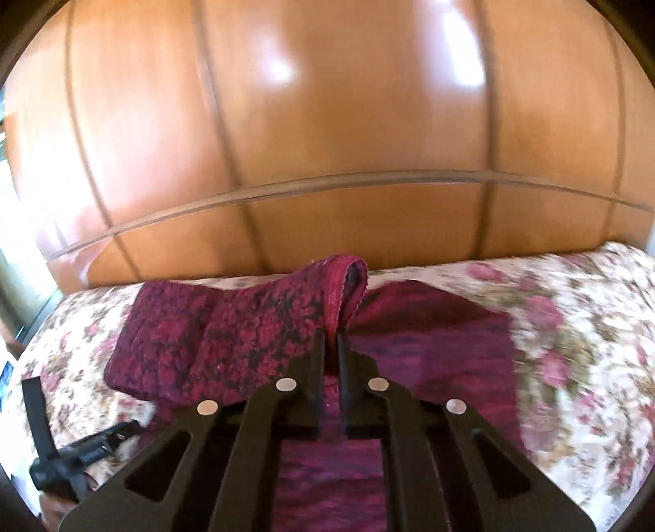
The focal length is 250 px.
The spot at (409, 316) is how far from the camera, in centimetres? around 27.3 cm
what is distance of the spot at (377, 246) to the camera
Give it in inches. around 15.9 in
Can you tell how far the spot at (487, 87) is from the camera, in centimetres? around 21.5 cm
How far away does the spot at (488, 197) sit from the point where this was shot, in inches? around 12.7 in
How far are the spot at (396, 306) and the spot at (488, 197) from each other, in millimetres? around 235 mm
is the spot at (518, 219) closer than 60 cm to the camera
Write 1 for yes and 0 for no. 1
